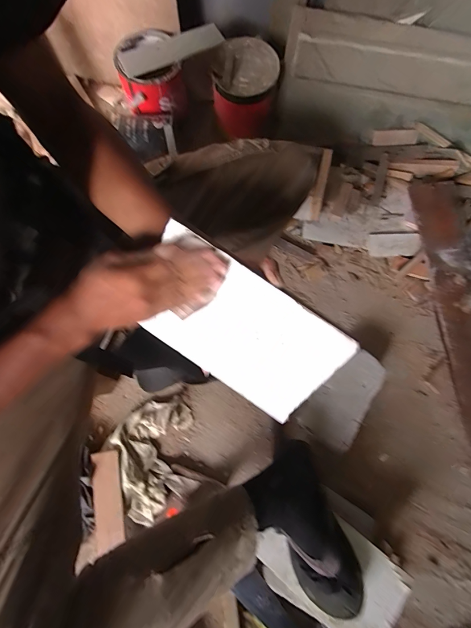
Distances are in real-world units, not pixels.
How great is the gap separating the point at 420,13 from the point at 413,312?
62.6 centimetres

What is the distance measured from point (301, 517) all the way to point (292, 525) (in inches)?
0.70

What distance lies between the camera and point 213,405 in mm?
714

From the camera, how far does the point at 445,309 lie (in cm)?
72.9

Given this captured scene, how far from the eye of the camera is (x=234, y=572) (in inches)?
18.64

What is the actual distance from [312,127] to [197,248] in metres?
0.666

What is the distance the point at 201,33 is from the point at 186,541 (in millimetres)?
981

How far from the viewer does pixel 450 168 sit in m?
0.803

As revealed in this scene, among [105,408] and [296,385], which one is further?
[105,408]

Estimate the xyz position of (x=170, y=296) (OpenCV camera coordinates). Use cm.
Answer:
(-7.3, -2.0, 36.2)

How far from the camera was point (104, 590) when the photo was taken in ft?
1.229

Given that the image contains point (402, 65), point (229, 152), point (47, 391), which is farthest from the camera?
point (402, 65)

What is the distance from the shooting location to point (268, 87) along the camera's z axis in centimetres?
70.4

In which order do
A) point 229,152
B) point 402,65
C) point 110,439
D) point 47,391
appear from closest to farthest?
1. point 47,391
2. point 229,152
3. point 110,439
4. point 402,65

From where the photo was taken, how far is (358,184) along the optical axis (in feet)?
2.690

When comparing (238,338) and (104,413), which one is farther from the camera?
(104,413)

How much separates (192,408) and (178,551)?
31.0 cm

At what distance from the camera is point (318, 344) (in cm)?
36.1

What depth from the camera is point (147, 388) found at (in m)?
0.695

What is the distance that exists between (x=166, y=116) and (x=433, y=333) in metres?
0.801

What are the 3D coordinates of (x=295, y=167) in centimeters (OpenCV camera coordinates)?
(9.3, -22.8, 50.0)

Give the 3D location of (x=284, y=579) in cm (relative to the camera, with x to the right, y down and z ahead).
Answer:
(8.6, 46.5, 56.4)
